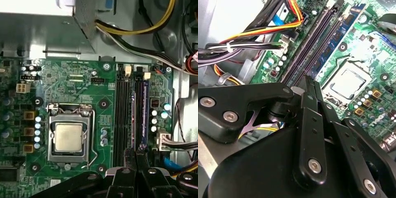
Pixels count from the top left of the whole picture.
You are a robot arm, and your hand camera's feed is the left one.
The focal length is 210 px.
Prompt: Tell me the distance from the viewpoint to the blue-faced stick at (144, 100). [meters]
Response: 0.22m.

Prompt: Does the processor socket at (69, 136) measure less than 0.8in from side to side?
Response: No.

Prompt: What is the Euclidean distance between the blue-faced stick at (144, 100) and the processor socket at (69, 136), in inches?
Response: 4in.

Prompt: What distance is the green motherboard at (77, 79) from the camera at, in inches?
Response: 9in.

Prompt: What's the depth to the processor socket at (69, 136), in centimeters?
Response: 23cm.

